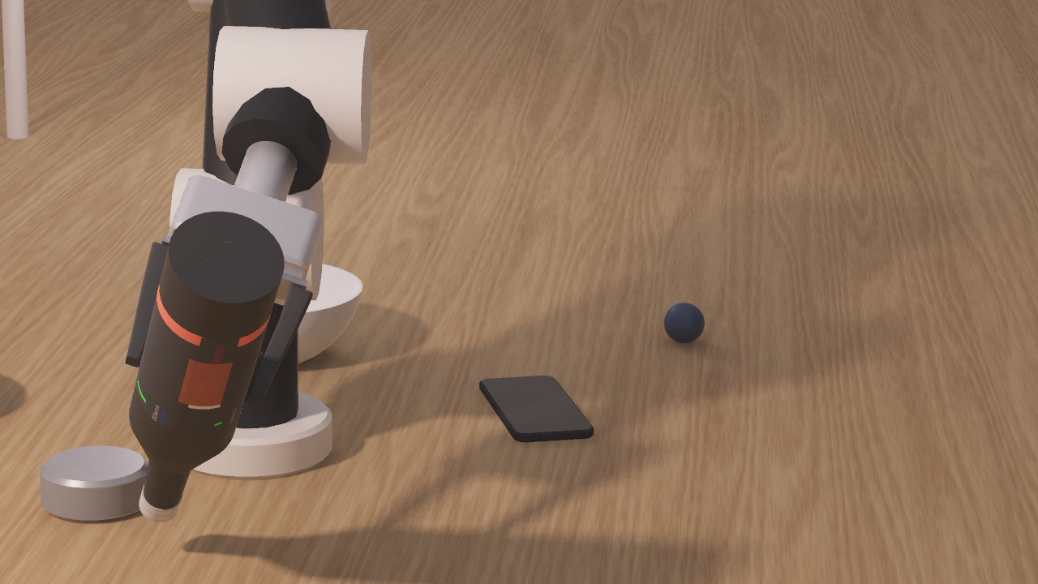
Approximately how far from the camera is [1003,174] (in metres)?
2.945

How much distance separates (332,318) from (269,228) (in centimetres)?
44.0

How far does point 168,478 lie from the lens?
1656mm

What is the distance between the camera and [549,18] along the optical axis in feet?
12.944

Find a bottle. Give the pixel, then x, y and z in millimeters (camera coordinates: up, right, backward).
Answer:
(201,349), at (-38, -208, -1502)

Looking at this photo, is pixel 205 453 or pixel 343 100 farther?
pixel 343 100

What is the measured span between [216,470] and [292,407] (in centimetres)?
8.5

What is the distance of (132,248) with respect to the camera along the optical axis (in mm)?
2513

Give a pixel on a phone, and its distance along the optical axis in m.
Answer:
(535,409), 2.028 m

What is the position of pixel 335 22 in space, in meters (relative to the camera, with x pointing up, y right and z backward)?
(0.454, -0.309, -3.855)

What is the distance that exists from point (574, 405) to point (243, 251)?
1.992ft

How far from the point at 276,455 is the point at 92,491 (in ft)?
0.550

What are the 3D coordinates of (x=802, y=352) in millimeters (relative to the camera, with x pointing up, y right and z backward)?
(-59, 276, -2227)

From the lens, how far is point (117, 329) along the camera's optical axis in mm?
2239

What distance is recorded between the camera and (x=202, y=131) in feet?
10.033

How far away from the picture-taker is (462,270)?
2.465 meters

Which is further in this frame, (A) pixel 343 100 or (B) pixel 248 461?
(B) pixel 248 461

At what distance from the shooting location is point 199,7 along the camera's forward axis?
74.90 inches

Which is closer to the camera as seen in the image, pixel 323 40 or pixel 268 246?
pixel 268 246
